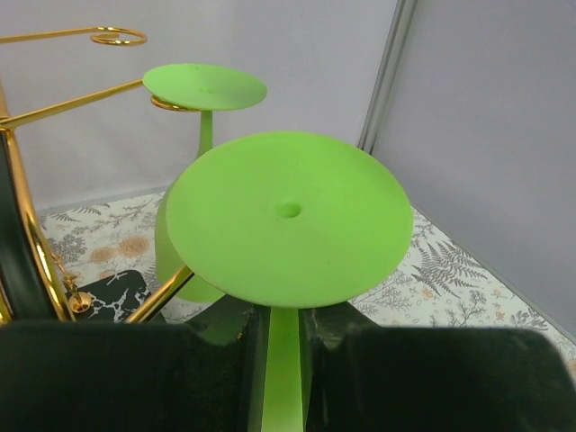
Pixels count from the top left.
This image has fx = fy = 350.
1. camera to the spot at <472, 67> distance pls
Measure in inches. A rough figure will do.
about 22 inches
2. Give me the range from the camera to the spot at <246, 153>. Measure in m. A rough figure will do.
about 0.13 meters
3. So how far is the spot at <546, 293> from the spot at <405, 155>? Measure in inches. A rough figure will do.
about 14 inches
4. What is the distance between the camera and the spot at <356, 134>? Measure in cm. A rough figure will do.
about 78 centimeters
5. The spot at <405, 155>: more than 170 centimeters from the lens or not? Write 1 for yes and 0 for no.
0
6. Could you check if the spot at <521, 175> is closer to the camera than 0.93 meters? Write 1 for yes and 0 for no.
1
